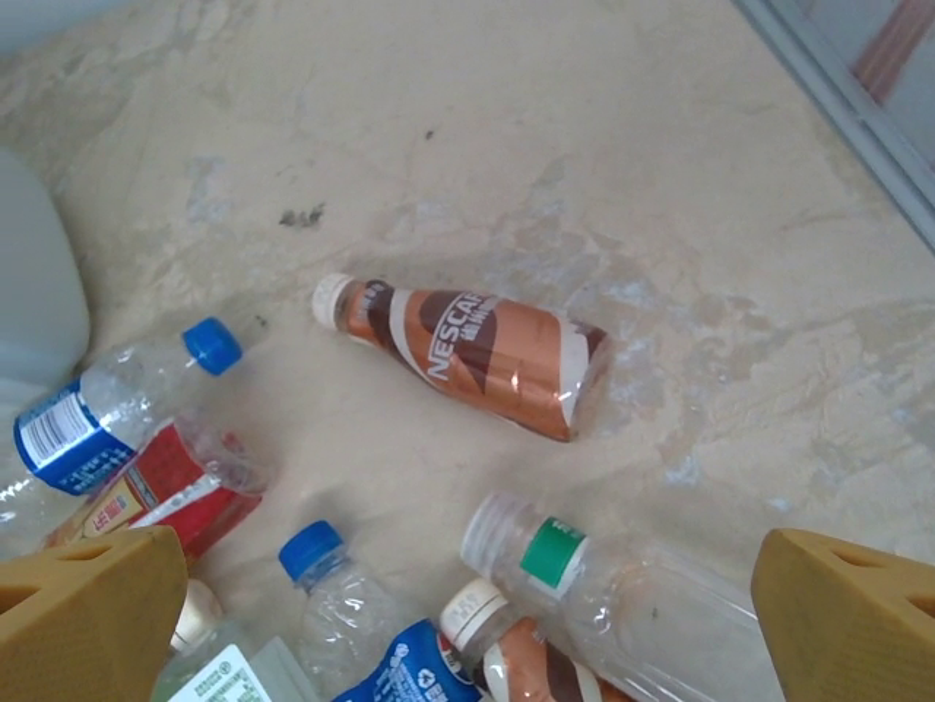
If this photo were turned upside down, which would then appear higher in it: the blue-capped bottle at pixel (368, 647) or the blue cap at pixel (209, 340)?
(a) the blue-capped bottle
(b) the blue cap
(a)
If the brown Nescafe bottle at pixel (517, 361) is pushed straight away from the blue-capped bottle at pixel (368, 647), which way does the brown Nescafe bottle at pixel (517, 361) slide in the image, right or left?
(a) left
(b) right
(b)
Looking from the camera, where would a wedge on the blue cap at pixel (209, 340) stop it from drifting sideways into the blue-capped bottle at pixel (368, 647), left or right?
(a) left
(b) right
(b)
